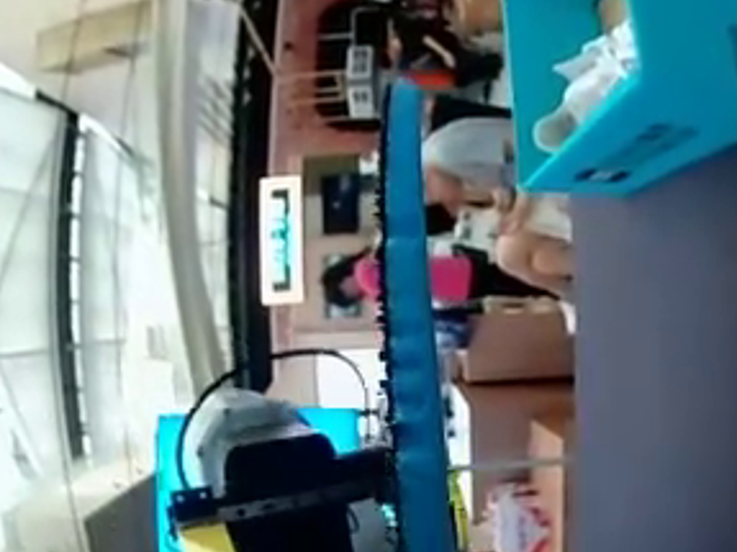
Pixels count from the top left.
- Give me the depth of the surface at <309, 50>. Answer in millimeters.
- 6730 mm.
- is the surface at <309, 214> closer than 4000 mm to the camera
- No.
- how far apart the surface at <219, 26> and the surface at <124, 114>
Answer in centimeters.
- 171.5 cm.
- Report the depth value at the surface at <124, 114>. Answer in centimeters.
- 601.8 cm.
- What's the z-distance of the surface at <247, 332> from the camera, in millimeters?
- 6852 mm.
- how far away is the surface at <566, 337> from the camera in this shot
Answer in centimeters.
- 303.4 cm.
